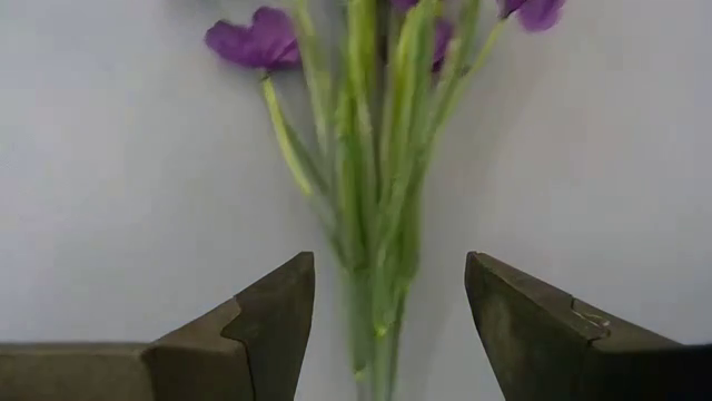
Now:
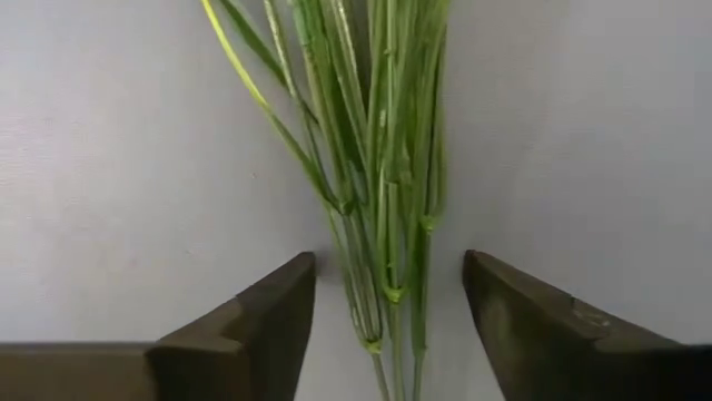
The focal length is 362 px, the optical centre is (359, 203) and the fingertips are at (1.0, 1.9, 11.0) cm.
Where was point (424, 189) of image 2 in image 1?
[406, 261]
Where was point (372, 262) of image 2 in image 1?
[370, 307]
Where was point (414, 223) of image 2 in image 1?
[397, 287]
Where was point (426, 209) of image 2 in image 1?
[406, 273]
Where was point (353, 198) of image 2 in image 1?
[359, 264]
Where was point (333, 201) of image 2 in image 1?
[346, 263]
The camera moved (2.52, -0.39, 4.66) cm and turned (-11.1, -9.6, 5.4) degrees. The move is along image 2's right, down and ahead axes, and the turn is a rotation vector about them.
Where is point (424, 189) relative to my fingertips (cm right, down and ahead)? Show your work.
In image 1: (406, 261)
Lens distortion: small
Without the rotation = (406, 261) rotated by (11.1, 9.6, -5.4) degrees = (471, 183)
Shift in x = 471 - 424 = 47 px
Pixels from centre = 471 - 359 = 112 px
Depth = (focal length * move right - pixels from centre * move ahead) / shift = (362 * 2.52 - 112 * 4.66) / 47 = (912.24 - 521.92) / 47 = 390.32 / 47 = 8.3 cm
Right of the camera = (x - centre x) * depth / focal length = (424 - 359) * 8.3 / 362 = 1.5 cm
Down from the camera = (y - centre y) * depth / focal length = (189 - 203) * 8.3 / 362 = -0.3 cm
Offset = (right, down, depth) - fingertips = (1.5, -0.3, 8.3) - (1.0, 1.9, 11.0) = (0.5, -2.2, -2.7) cm
If I closed now, would that point be between the fingertips? no
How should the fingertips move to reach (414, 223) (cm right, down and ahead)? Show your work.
In image 1: (397, 287)
Lens distortion: small
Without the rotation = (397, 287) rotated by (11.1, 9.6, -5.4) degrees = (463, 210)
Shift in x = 463 - 414 = 49 px
Pixels from centre = 463 - 359 = 104 px
Depth = (focal length * move right - pixels from centre * move ahead) / shift = (362 * 2.52 - 104 * 4.66) / 49 = (912.24 - 484.64) / 49 = 427.6 / 49 = 8.7 cm
Right of the camera = (x - centre x) * depth / focal length = (414 - 359) * 8.7 / 362 = 1.3 cm
Down from the camera = (y - centre y) * depth / focal length = (223 - 203) * 8.7 / 362 = 0.5 cm
Offset = (right, down, depth) - fingertips = (1.3, 0.5, 8.7) - (1.0, 1.9, 11.0) = (0.3, -1.4, -2.3) cm
If I closed now, would that point be between the fingertips? no
